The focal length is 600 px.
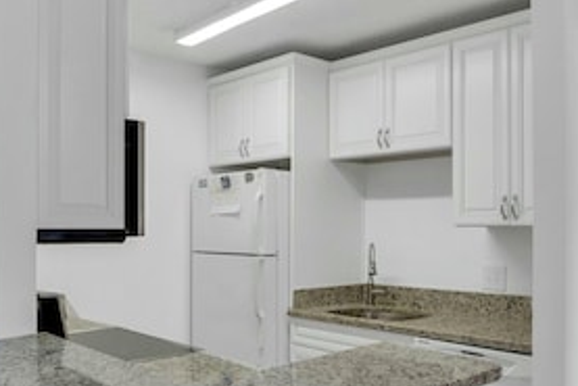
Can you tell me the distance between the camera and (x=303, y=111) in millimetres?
3588

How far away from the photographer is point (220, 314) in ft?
12.0

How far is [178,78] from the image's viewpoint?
396 centimetres

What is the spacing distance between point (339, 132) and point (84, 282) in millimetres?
1772

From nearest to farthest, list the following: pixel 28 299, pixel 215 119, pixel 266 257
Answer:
pixel 28 299, pixel 266 257, pixel 215 119

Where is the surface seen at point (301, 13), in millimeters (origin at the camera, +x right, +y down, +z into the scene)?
(56, -899, 3091)

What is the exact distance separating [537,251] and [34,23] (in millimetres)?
1935

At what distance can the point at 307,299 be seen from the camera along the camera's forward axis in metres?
3.52

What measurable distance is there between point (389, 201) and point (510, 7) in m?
1.32

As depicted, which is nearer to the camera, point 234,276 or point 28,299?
point 28,299

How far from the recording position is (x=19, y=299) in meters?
1.81

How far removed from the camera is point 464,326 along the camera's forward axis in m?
2.97

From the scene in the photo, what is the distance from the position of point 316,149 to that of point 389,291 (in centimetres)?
100

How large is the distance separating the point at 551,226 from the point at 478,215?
2.47ft

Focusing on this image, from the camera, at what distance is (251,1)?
2815 mm

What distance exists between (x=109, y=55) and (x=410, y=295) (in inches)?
91.8

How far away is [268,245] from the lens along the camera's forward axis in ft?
11.2

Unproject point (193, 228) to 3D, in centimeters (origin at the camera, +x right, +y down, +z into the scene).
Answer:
(-64, 24, 392)

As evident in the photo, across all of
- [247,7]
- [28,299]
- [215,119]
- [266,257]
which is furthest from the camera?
[215,119]

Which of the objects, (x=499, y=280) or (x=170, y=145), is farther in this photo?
(x=170, y=145)

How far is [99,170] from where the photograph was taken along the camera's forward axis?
2.06 metres

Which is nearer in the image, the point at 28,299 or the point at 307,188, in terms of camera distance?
the point at 28,299

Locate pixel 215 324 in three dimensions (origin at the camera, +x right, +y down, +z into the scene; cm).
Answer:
(-46, 83, 367)
